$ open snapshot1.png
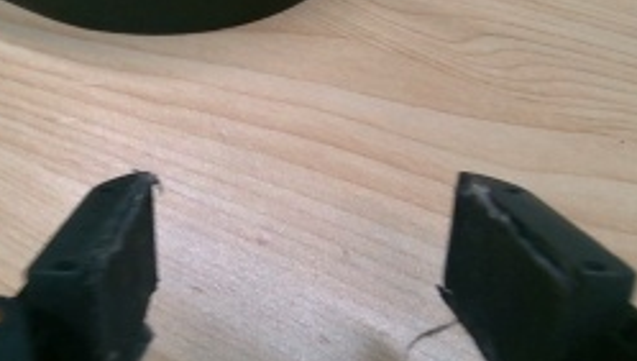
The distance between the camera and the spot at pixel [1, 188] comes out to 0.131 m.
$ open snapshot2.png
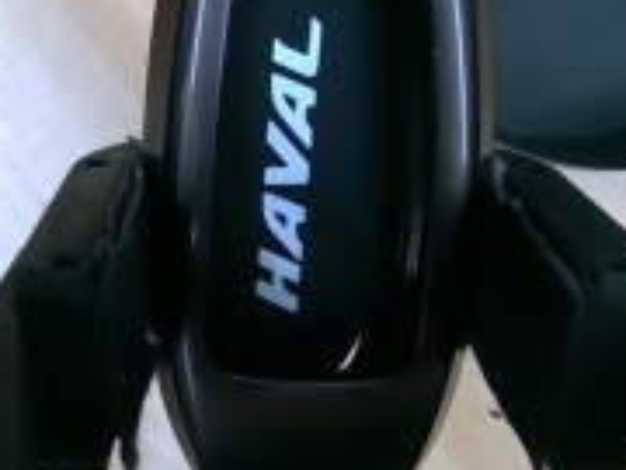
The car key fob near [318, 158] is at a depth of 0.079 m.
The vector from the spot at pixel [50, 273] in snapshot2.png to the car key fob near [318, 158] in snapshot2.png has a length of 0.030 m.
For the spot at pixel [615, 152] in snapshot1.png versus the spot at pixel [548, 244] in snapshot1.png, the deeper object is the spot at pixel [615, 152] in snapshot1.png.
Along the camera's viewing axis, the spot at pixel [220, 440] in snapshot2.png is 0.083 m out.
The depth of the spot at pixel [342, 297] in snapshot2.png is 0.084 m.
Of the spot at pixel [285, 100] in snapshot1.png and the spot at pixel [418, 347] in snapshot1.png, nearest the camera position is the spot at pixel [418, 347] in snapshot1.png.
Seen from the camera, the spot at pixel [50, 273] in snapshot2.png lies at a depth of 0.063 m.
